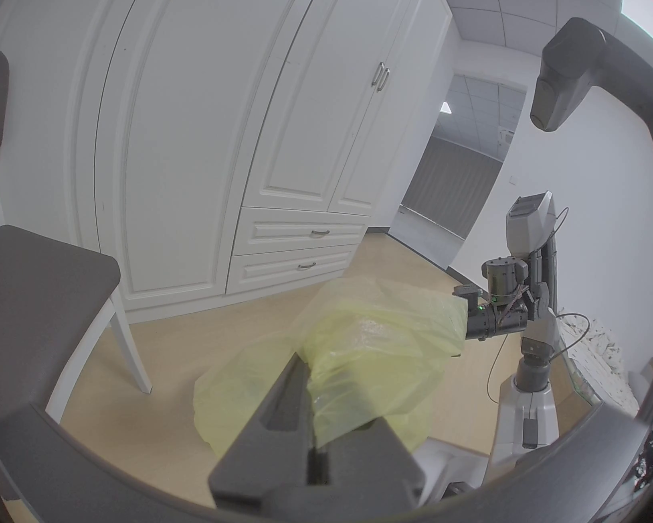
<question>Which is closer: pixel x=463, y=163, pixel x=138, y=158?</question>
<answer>Pixel x=138, y=158.</answer>
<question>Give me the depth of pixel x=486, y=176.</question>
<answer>Around 4.67 m.</answer>
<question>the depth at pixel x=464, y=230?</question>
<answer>Around 5.11 m.</answer>
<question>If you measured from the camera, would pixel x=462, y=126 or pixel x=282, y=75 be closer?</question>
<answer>Pixel x=282, y=75.</answer>
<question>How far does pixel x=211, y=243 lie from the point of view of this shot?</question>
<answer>Around 0.59 m.</answer>
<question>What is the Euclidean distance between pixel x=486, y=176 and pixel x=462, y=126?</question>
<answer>Around 1.69 m.</answer>
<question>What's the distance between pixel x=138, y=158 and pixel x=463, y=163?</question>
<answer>Around 6.89 m.</answer>
